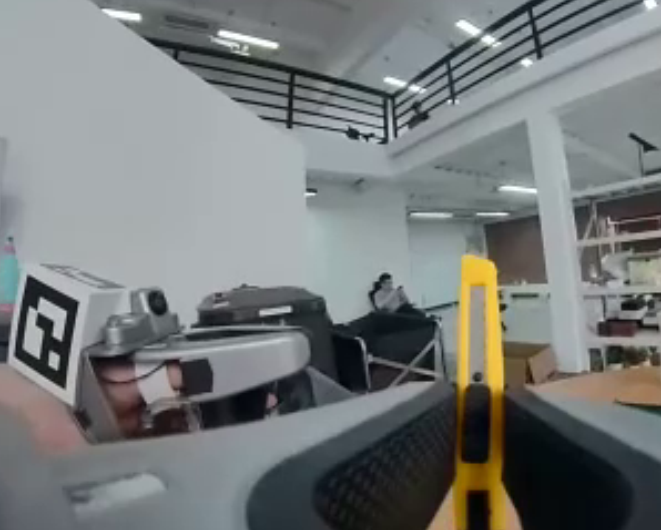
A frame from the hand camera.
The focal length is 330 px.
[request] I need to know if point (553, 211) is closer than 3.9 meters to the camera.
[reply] Yep.
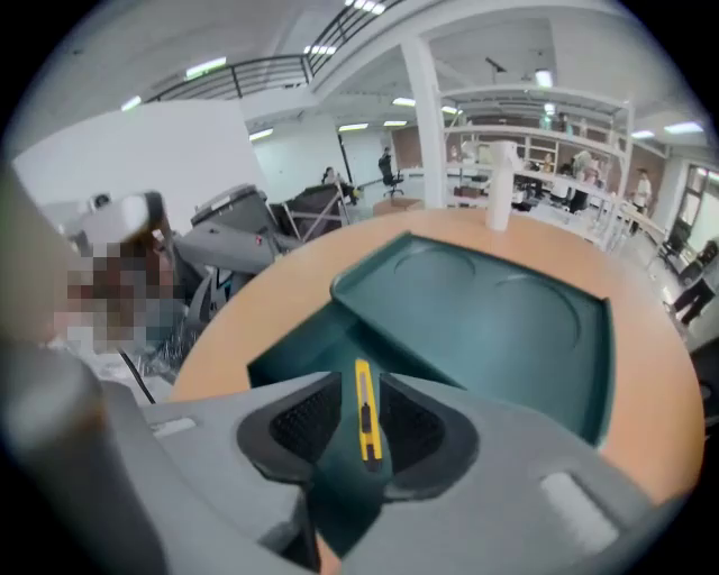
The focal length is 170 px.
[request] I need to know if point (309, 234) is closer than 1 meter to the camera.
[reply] Nope.
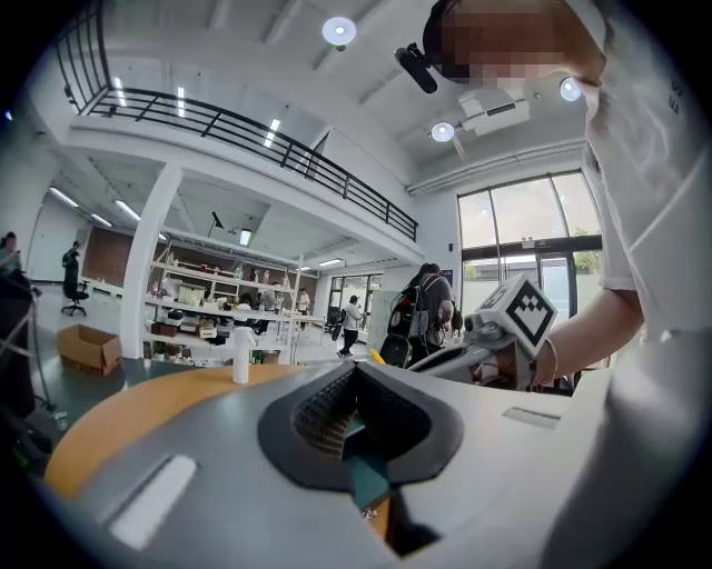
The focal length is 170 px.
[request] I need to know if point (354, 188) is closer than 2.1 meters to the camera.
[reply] Nope.
